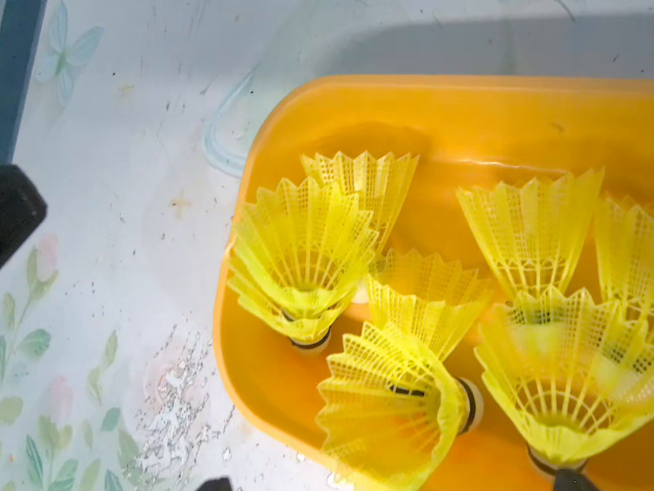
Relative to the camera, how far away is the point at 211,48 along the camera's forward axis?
375 millimetres

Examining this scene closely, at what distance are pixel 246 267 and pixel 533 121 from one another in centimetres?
14.3

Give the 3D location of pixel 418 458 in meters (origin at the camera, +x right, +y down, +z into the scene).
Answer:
(0.038, 0.081, 0.174)

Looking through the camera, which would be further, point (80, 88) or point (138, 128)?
point (80, 88)

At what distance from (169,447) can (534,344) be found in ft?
0.950

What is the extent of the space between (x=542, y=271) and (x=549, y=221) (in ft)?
0.068

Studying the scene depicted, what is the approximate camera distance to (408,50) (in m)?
0.271

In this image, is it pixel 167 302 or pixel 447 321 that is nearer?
pixel 447 321

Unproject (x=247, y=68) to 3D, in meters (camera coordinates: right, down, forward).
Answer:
(-0.059, -0.128, 0.348)

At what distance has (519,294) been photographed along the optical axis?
181 mm

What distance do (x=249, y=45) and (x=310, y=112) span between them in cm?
15.8

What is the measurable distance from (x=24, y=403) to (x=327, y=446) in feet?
1.352

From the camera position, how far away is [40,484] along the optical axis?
0.437 m

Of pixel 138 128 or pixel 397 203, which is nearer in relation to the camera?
pixel 397 203

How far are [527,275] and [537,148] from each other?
5.8cm

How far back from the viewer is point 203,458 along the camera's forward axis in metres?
0.327

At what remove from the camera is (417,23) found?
27.0cm

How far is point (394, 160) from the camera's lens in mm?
222

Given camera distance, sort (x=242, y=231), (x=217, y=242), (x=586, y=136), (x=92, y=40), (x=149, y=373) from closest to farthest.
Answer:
(x=586, y=136)
(x=242, y=231)
(x=217, y=242)
(x=149, y=373)
(x=92, y=40)

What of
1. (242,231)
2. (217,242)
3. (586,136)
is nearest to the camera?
(586,136)

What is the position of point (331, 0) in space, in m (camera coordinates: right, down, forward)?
(0.005, -0.162, 0.310)

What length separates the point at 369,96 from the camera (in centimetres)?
21.1

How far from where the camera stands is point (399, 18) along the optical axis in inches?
10.91
